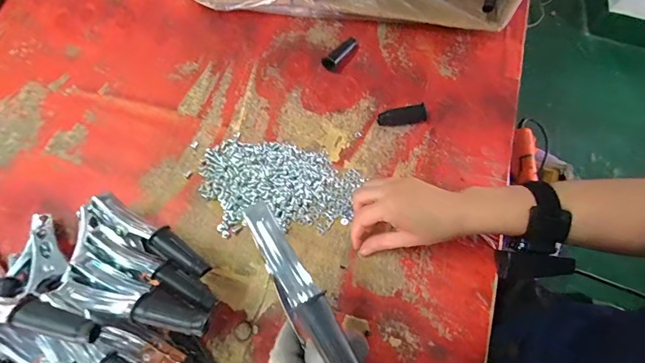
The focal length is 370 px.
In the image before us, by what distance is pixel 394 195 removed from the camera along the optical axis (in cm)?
38.9

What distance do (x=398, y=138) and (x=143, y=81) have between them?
14.30 inches

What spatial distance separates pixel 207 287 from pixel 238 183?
12.4 cm

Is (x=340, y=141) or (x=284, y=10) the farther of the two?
(x=284, y=10)

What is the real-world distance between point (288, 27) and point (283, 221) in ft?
1.03

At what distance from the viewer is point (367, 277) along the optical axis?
41.9 cm

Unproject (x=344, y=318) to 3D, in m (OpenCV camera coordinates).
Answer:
(0.024, 0.149, 0.399)

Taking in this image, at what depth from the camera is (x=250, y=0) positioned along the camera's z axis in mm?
560

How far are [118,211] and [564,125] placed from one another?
5.666ft

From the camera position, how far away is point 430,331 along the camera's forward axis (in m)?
0.40

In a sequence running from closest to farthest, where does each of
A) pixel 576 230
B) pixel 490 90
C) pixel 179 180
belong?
1. pixel 576 230
2. pixel 179 180
3. pixel 490 90

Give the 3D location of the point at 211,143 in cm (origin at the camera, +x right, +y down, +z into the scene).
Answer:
(-14.4, -5.0, 47.6)

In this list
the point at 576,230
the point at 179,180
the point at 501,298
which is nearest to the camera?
the point at 576,230

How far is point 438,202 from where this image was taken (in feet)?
1.24

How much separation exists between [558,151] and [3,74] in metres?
1.73

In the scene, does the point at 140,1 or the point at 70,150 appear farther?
the point at 140,1

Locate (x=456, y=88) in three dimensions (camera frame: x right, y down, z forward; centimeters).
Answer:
(19.2, -13.3, 52.9)

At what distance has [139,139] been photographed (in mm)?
482

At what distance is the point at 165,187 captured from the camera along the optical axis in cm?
45.4

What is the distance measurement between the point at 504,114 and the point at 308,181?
0.29 m

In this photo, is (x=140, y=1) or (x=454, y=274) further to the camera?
(x=140, y=1)

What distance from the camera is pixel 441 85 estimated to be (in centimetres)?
53.1

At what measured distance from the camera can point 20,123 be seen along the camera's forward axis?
48.0 cm
